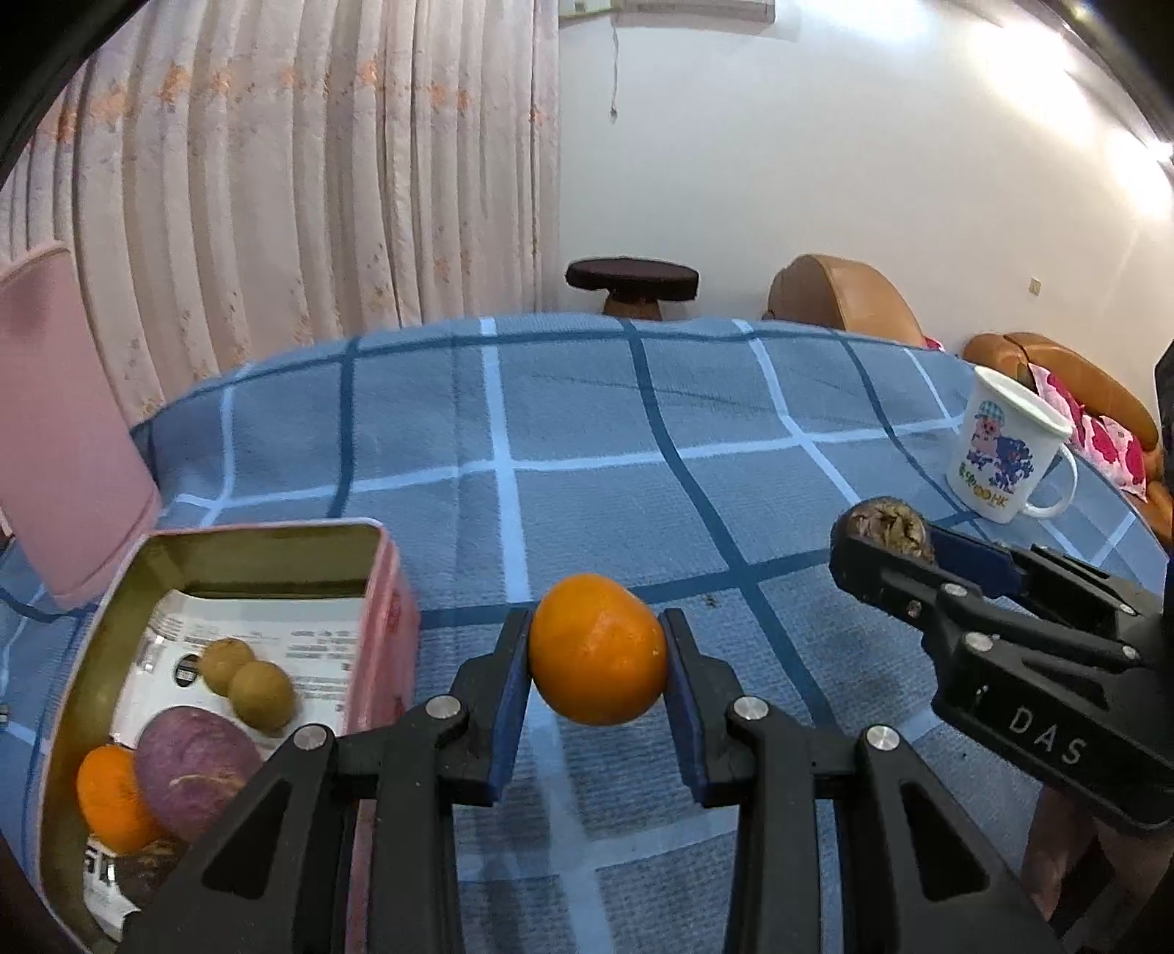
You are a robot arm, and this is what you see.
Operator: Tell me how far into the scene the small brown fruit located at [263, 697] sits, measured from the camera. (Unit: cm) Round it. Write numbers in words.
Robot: twelve centimetres
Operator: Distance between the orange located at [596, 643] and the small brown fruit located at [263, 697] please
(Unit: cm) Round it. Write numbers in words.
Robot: thirteen centimetres
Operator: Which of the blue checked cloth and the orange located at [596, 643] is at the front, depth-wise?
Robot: the orange
